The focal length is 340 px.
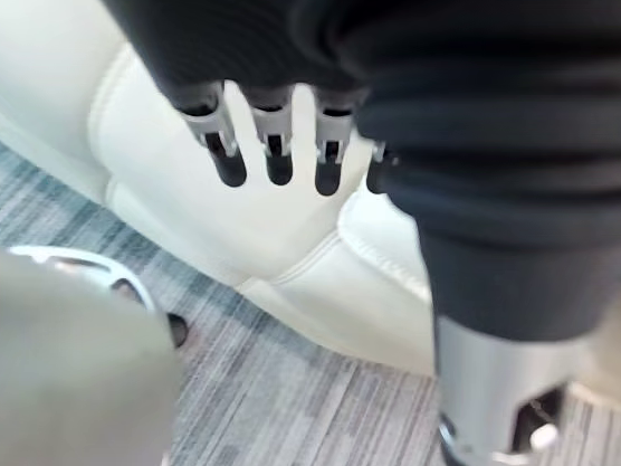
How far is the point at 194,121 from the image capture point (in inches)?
4.78

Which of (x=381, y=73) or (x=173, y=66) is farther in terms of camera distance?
(x=173, y=66)

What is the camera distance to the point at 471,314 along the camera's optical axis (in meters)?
0.061

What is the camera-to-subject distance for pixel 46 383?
123 mm

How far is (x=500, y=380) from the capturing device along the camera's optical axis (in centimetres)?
6.3

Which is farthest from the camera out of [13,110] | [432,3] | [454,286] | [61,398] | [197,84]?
[13,110]

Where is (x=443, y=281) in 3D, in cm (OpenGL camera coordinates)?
(2.5, -0.9, -6.3)

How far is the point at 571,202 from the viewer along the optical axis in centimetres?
4.4

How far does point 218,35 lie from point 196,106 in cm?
5.0

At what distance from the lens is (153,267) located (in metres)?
0.573

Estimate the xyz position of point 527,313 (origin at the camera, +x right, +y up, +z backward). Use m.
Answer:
(0.036, -0.013, -0.054)

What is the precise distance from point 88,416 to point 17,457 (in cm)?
2.9

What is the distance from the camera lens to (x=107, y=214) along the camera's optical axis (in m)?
0.565

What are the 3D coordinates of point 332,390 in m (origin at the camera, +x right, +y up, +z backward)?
(0.042, -0.305, -0.638)

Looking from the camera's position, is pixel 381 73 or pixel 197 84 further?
pixel 197 84

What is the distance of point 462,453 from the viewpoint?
0.075 m

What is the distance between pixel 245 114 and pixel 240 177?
87 millimetres

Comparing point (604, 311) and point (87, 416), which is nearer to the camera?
point (604, 311)

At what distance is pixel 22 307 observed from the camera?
128 millimetres

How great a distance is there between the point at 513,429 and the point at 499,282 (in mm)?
36

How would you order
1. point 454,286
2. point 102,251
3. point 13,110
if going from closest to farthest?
point 454,286 → point 13,110 → point 102,251

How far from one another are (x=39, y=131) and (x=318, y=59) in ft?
0.863
